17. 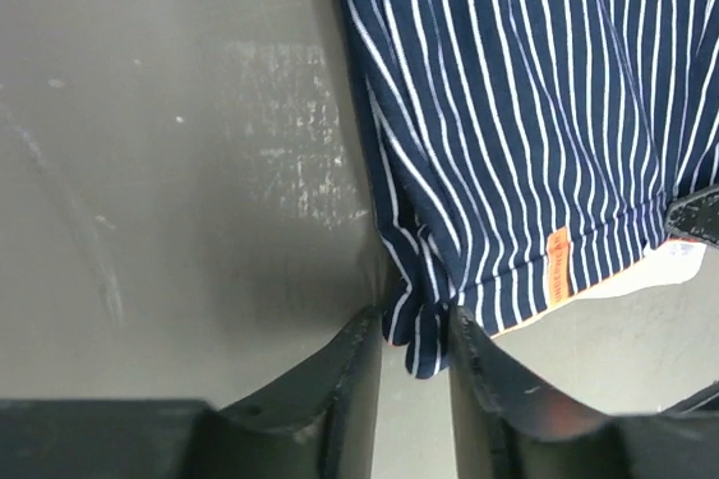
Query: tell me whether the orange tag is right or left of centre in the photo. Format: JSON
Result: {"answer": "right"}
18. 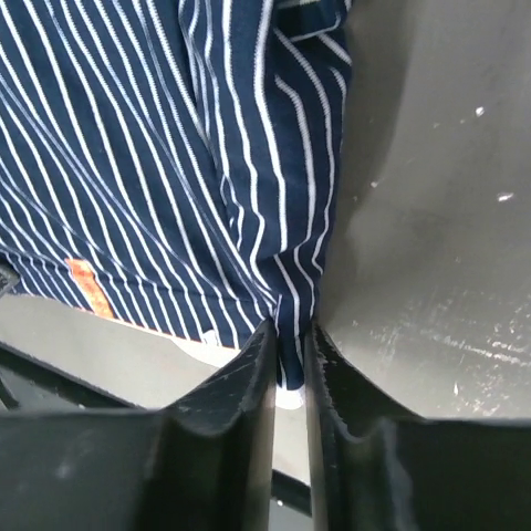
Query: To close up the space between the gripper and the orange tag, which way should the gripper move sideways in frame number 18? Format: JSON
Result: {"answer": "left"}
